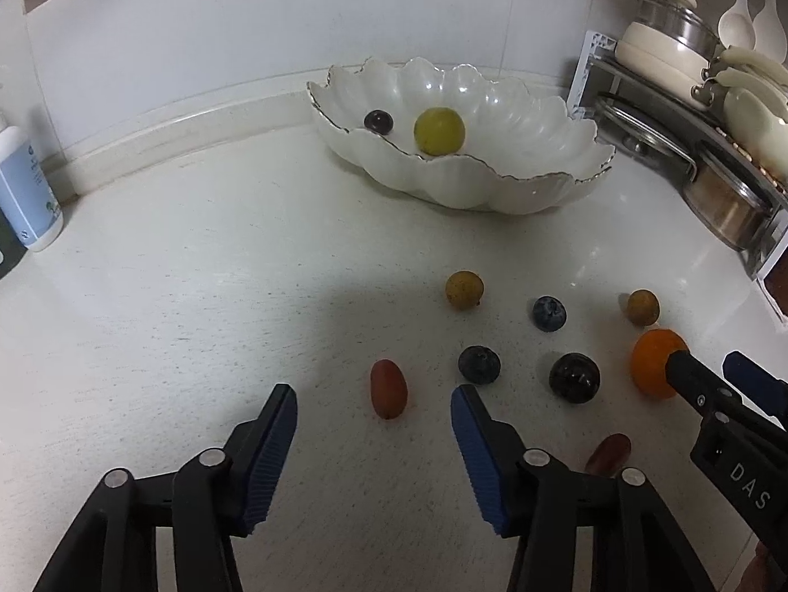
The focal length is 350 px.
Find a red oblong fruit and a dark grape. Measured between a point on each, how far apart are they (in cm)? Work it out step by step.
Red oblong fruit: at (388, 389), depth ~ 15.8 cm
Dark grape: at (378, 120), depth ~ 31.1 cm
Offset across the image ~ 22.0 cm
Depth offset = 31.1 - 15.8 = 15.3 cm
Total distance = sqrt(offset across the image**2 + depth offset**2) = sqrt(22.0**2 + 15.3**2) = 26.8 cm
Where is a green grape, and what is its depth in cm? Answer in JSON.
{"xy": [439, 130], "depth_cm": 27.8}
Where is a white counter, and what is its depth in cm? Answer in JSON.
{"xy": [163, 313], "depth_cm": 19.3}
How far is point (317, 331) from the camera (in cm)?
19.2
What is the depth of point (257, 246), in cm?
23.3
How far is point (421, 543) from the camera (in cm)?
12.4
